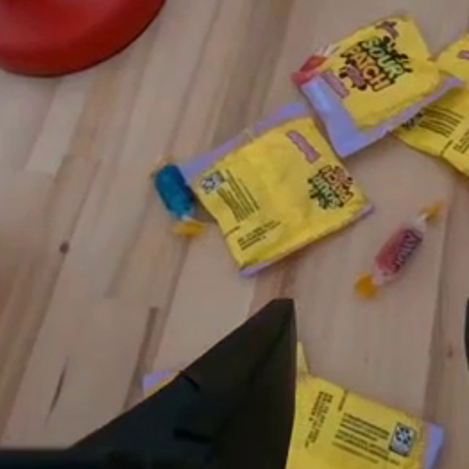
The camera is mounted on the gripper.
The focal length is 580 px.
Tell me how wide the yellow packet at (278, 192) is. 7.2cm
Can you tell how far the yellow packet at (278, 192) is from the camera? 30.9cm
